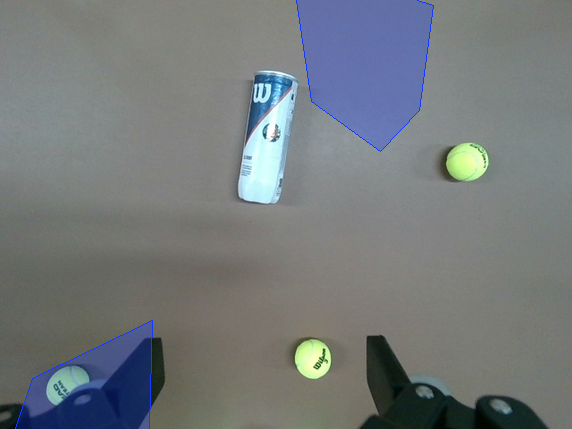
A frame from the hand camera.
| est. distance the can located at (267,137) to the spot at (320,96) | 13.7 centimeters. |
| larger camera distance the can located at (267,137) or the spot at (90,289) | The spot at (90,289). |
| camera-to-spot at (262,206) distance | 63.8 centimeters. |
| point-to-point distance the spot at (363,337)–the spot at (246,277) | 25.9 centimeters. |
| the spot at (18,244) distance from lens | 63.6 centimeters. |
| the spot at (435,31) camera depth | 60.0 centimeters. |
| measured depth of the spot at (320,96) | 61.3 centimeters. |
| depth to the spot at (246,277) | 65.5 centimeters. |
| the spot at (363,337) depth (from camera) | 67.7 centimeters. |
